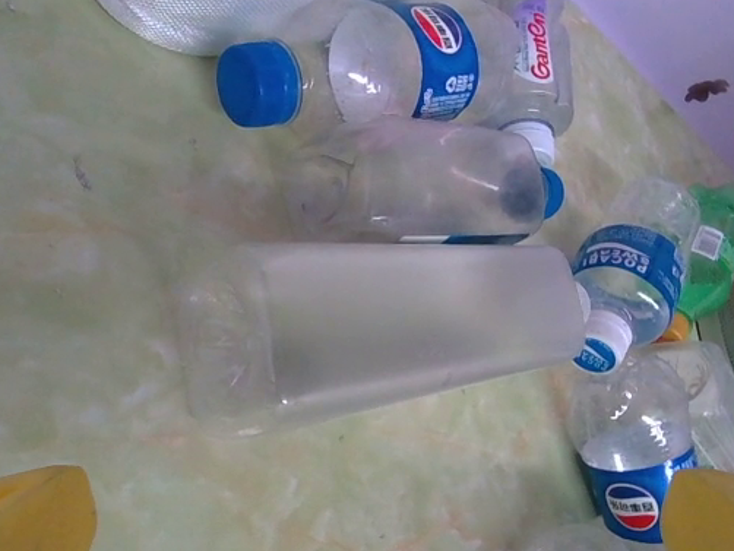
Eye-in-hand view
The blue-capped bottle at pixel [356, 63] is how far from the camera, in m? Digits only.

0.224

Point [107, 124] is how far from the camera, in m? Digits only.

0.202

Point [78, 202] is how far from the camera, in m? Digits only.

0.189

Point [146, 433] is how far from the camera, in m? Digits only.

0.184

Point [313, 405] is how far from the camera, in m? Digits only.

0.163

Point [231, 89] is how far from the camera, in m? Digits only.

0.213

